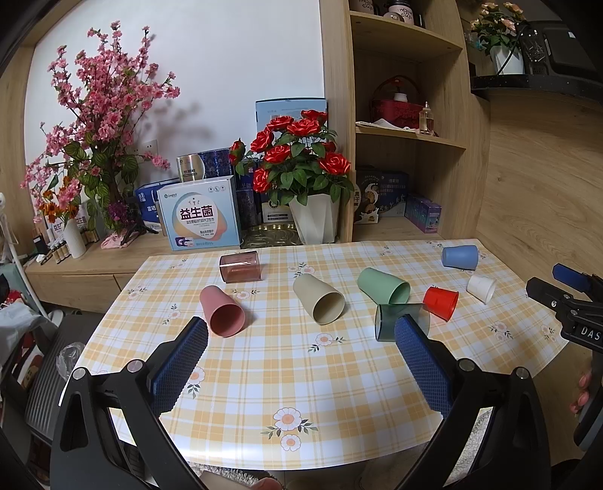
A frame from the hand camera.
[request] Along the viewing direction, how far away is the point at (199, 221)? Answer in a sentence.
[reply] The point at (199, 221) is at a depth of 0.738 m.
[request] In this photo, does the point at (265, 353) lie less than 0.6 m from the point the shot was taken from?
[reply] Yes.
[request] What's the length of the vector from the point at (167, 397) to the point at (413, 220)? Answer in a sentence.
[reply] distance from the point at (167, 397) to the point at (413, 220) is roughly 1.025 m
[request] Could you tell me how far apart the point at (199, 221) and the point at (265, 353) really are? Answer in a sentence.
[reply] distance from the point at (199, 221) to the point at (265, 353) is roughly 0.537 m
